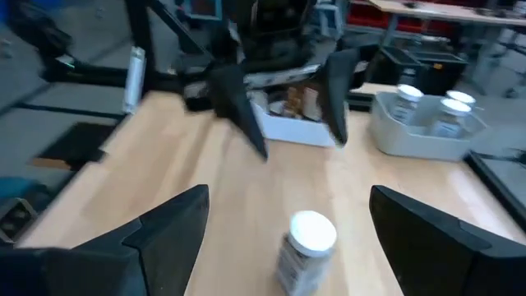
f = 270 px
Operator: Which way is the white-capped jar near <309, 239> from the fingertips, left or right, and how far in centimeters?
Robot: 3.3 to the right
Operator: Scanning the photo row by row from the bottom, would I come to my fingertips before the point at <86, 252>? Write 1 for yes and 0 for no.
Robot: 0
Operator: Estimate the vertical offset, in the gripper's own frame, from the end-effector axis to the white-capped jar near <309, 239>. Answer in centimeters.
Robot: 11.4 down
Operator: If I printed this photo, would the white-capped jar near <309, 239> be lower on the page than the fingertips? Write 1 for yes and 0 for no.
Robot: 1
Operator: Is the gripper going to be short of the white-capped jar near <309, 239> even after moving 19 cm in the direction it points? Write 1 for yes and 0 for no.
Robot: 0
